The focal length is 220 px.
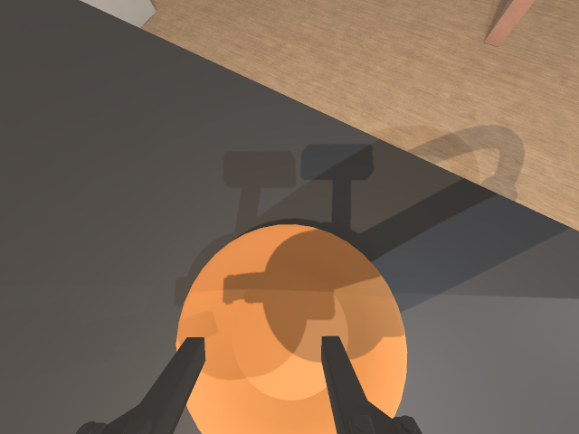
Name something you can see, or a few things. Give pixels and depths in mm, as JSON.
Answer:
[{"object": "plate", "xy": [281, 328], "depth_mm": 170}]

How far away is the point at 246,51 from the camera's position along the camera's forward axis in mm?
1201

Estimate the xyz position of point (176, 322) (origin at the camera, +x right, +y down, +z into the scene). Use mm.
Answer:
(-92, 86, 184)

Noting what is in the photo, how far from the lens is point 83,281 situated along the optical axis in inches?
7.99

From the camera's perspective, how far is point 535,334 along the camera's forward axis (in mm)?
155

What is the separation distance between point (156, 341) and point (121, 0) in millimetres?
1823

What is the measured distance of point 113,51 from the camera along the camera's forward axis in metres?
0.282

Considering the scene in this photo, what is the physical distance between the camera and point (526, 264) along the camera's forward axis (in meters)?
0.167

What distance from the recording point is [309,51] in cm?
115.2

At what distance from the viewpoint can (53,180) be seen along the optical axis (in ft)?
0.780

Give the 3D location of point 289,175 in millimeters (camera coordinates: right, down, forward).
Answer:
(0, -38, 209)

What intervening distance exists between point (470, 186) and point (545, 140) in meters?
1.150

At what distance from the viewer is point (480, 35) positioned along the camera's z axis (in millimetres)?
1063

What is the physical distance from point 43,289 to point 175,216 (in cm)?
13.6

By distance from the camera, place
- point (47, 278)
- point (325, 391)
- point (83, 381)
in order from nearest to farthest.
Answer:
1. point (325, 391)
2. point (83, 381)
3. point (47, 278)

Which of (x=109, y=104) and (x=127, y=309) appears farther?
(x=109, y=104)

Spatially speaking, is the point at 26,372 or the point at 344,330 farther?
the point at 26,372

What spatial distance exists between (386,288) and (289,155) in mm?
141
